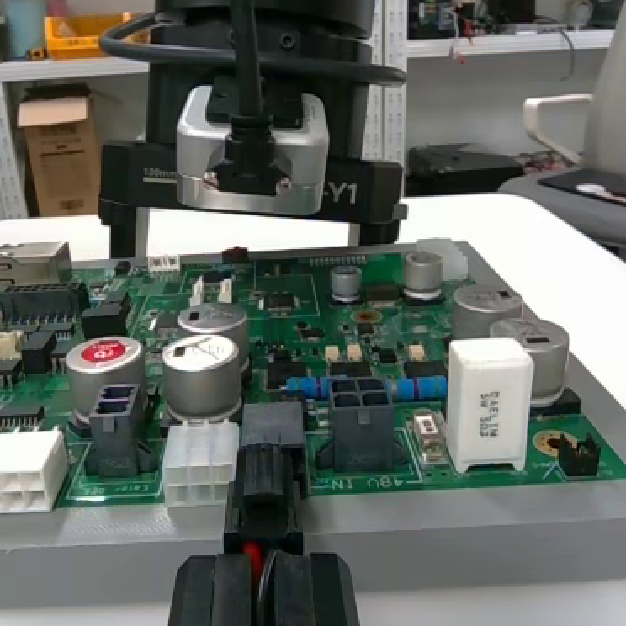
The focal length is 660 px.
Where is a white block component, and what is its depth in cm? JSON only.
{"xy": [488, 392], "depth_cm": 12.7}
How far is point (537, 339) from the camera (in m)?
0.154
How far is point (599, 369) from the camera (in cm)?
46.0
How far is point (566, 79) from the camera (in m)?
2.842
